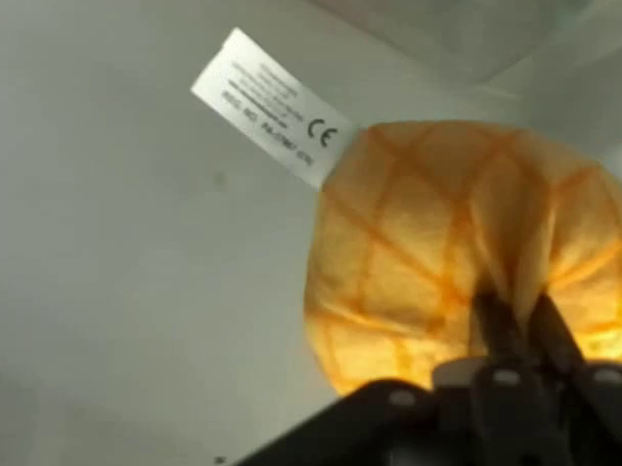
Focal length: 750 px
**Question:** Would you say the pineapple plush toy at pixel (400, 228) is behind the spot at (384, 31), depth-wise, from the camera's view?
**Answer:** no

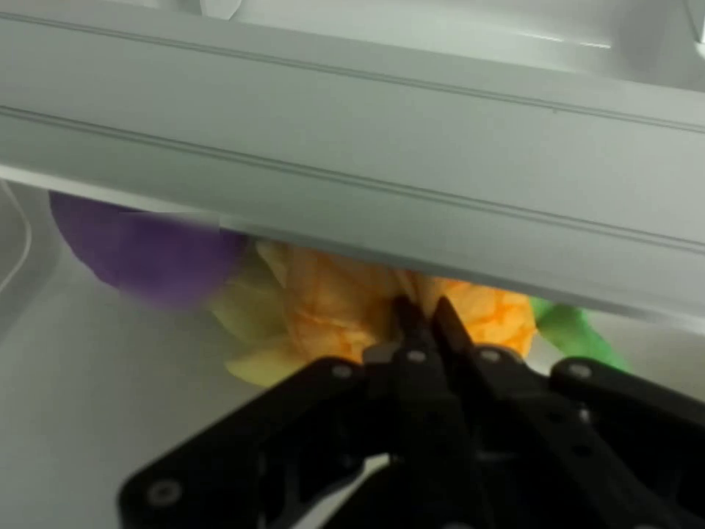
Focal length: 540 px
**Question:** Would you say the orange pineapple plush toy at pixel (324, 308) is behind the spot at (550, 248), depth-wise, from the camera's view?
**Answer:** yes

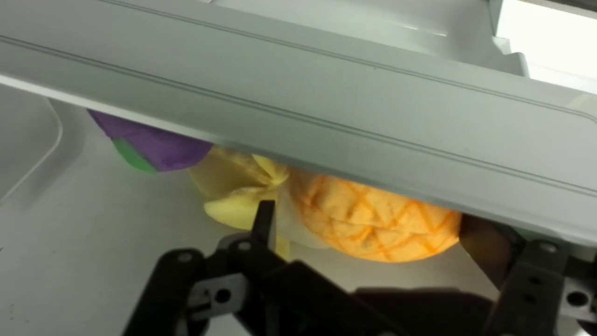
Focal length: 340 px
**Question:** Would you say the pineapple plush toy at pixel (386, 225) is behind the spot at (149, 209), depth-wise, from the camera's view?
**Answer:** no

